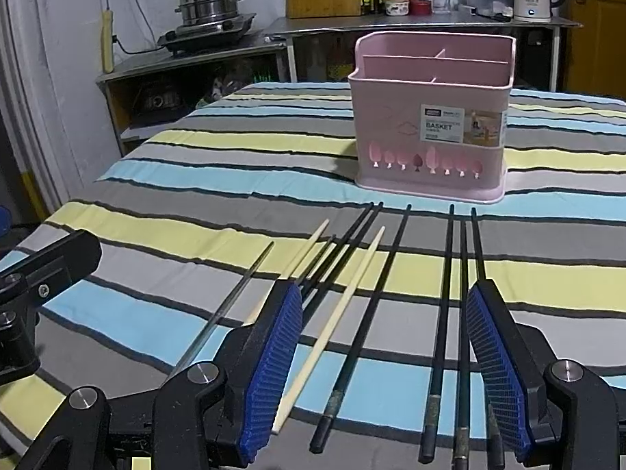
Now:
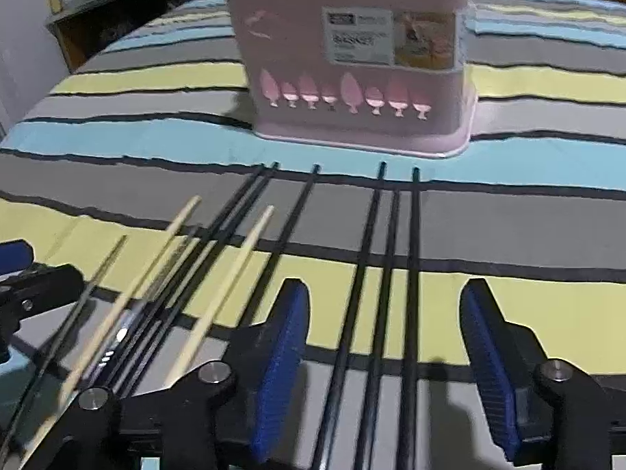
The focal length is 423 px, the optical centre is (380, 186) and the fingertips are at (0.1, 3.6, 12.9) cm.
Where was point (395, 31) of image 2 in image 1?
[465, 122]
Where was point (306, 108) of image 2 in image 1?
[399, 169]
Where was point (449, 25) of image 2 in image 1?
[497, 119]
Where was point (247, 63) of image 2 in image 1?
[359, 136]
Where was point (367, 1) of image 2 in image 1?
[449, 102]
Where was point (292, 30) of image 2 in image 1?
[395, 117]
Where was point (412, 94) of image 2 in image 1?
[471, 162]
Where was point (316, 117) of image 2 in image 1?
[405, 175]
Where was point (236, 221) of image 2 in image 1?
[360, 235]
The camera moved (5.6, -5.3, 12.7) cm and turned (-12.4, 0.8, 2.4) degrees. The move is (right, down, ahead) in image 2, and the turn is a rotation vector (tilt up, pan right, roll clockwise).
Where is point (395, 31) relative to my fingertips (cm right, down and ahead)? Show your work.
Match in image 1: (465, 122)
Lens distortion: small
With the camera's turn undone = (465, 122) rotated by (12.4, -0.8, -2.4) degrees = (459, 20)
Disparity in x = 459 − 395 = 64 px
Pixels from centre = 459 − 380 = 79 px
Depth = (focal length × move right − pixels from centre × move ahead) / disparity = (423 × 5.6 − 79 × 12.7) / 64 = (2368.8 − 1003.3) / 64 = 1365.5 / 64 = 21.3 cm
Right of the camera ≈ 0.8 cm
Down from the camera ≈ -8.2 cm
From the fingertips = (right, down, depth) − fingertips = (0.8, -8.2, 21.3) − (0.1, 3.6, 12.9) = (0.7, -11.8, 8.4) cm
Between the fingers? no
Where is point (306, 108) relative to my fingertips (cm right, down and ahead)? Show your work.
Match in image 1: (399, 169)
Lens distortion: small
With the camera's turn undone = (399, 169) rotated by (12.4, -0.8, -2.4) degrees = (391, 74)
Disparity in x = 391 − 306 = 85 px
Pixels from centre = 391 − 380 = 11 px
Depth = (focal length × move right − pixels from centre × move ahead) / disparity = (423 × 5.6 − 11 × 12.7) / 85 = (2368.8 − 139.7) / 85 = 2229.1 / 85 = 26.2 cm
Right of the camera = (x − centre x) × depth / focal length = (306 − 380) × 26.2 / 423 = -4.6 cm
Down from the camera = (y − centre y) × depth / focal length = (108 − 186) × 26.2 / 423 = -4.8 cm
From the fingertips = (right, down, depth) − fingertips = (-4.6, -4.8, 26.2) − (0.1, 3.6, 12.9) = (-4.7, -8.4, 13.3) cm
Between the fingers? no
